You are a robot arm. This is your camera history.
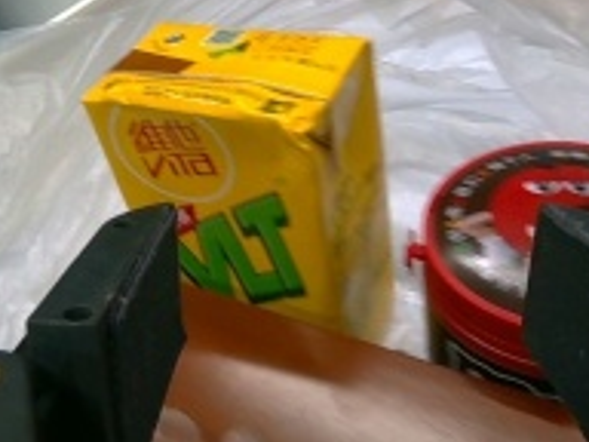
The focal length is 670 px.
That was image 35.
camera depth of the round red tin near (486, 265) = 146 millimeters
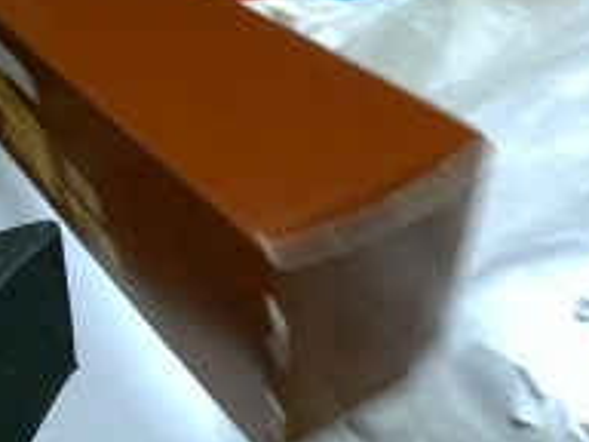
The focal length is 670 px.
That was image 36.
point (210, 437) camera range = 225 millimeters
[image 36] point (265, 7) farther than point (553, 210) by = 232 millimeters
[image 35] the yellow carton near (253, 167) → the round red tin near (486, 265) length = 57 millimeters
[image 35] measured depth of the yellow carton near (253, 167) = 156 millimeters
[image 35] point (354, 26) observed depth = 253 millimeters
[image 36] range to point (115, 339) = 264 millimeters
